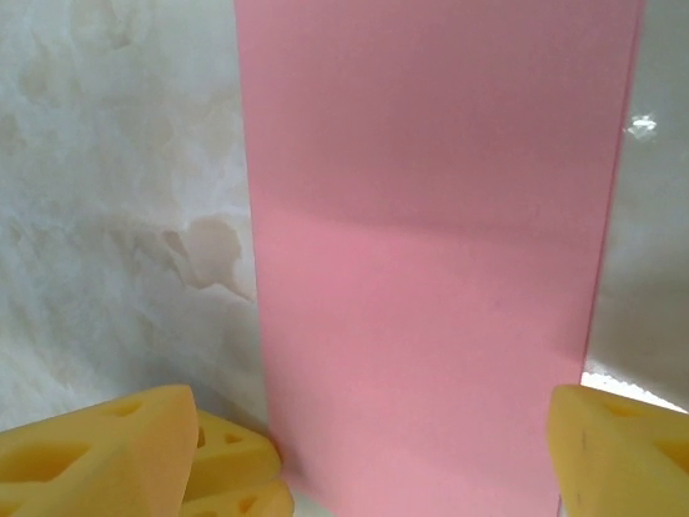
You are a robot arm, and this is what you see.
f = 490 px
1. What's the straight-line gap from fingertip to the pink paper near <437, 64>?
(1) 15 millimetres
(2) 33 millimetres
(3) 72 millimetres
3
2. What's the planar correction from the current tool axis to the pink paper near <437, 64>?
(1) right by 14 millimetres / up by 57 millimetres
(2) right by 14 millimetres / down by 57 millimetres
1
